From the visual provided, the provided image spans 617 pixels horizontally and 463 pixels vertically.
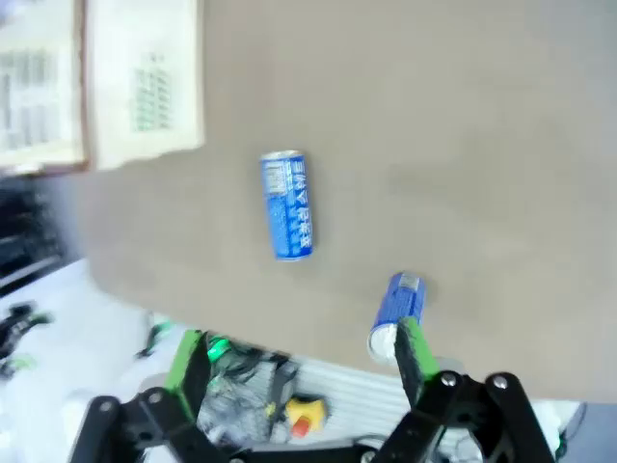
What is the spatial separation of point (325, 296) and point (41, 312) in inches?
58.37

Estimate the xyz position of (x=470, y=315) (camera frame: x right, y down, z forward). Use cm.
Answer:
(21.7, 10.3, 42.8)

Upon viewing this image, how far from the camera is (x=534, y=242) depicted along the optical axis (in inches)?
14.44

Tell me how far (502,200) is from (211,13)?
0.458 metres

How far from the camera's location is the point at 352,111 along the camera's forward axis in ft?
1.307

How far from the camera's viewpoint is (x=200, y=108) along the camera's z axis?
0.460m

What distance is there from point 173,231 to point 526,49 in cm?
58.5

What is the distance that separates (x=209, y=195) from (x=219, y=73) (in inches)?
7.14

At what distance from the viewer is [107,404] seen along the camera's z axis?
3.46 inches

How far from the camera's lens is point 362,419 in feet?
2.424

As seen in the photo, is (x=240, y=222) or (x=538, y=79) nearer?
(x=538, y=79)

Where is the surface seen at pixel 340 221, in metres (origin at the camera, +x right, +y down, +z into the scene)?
(0.041, -0.023, 0.453)

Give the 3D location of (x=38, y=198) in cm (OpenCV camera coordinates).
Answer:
(-216.2, -32.5, 218.2)

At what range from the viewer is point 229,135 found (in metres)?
0.467

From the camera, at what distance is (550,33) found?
0.279 m

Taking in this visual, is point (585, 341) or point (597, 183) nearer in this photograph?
point (597, 183)

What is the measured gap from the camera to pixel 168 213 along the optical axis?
21.98 inches

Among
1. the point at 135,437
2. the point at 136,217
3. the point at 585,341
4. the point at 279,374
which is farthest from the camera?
the point at 279,374

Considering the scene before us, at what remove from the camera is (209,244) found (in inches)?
21.53

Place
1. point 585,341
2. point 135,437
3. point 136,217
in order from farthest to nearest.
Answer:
point 136,217 → point 585,341 → point 135,437

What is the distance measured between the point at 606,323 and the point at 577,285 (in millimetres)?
89

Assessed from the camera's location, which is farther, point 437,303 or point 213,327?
point 213,327

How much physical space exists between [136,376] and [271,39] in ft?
2.352
